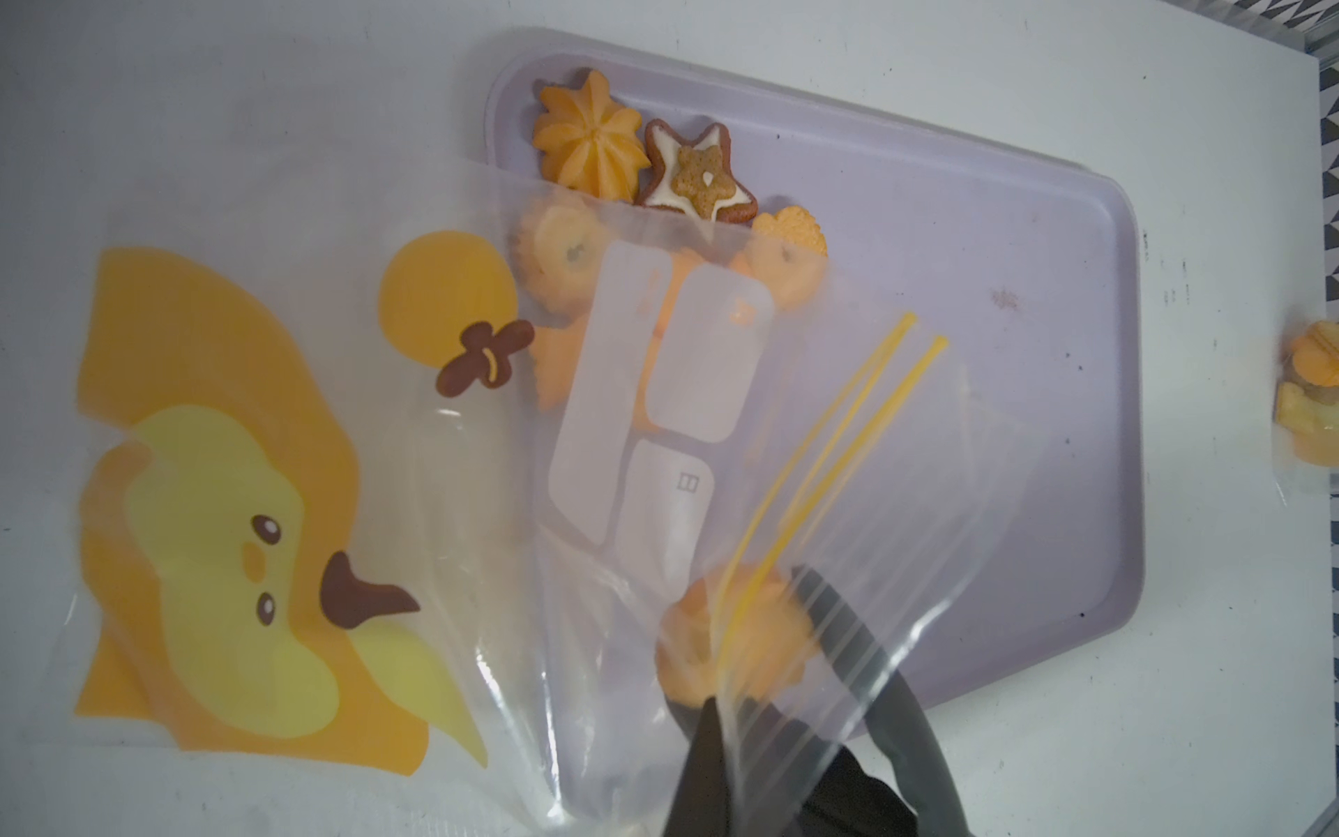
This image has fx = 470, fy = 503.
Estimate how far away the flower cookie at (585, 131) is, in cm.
16.7
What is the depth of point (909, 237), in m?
0.25
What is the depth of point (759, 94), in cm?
20.6
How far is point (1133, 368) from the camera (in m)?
0.33
